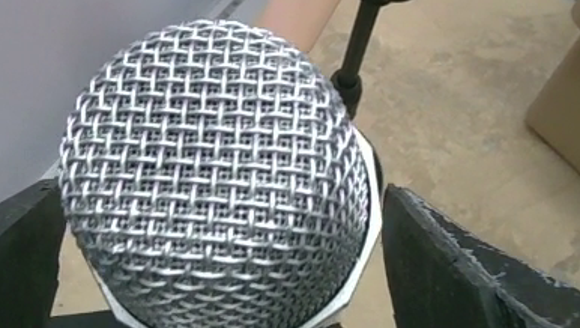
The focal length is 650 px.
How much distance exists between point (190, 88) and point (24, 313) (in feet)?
0.20

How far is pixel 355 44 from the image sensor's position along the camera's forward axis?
36.9 centimetres

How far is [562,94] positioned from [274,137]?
483mm

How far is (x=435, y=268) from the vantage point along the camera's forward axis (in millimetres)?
110

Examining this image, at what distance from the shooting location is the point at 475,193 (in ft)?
1.81

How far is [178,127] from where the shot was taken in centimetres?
8.8

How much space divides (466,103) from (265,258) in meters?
0.53

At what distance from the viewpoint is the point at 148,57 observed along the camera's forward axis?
0.292 feet

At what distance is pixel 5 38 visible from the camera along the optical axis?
423 millimetres

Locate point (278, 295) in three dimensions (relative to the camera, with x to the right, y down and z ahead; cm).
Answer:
(-0.2, 1.8, 9.1)

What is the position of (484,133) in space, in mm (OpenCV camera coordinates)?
(171, -28, 579)

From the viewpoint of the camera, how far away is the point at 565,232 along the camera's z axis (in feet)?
1.79

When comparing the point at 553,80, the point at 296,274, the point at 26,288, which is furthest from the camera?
the point at 553,80

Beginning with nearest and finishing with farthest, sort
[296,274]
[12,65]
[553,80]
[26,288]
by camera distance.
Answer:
[296,274] < [26,288] < [12,65] < [553,80]

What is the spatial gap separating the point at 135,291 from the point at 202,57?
34 millimetres

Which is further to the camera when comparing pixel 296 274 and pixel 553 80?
pixel 553 80

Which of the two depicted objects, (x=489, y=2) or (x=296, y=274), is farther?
(x=489, y=2)

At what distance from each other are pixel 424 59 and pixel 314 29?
319mm

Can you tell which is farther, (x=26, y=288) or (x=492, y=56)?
(x=492, y=56)

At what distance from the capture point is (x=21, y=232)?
0.384 ft

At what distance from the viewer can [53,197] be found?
0.443 ft

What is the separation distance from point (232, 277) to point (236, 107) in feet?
0.07

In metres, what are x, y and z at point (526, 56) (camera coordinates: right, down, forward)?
(0.227, -0.104, 0.622)
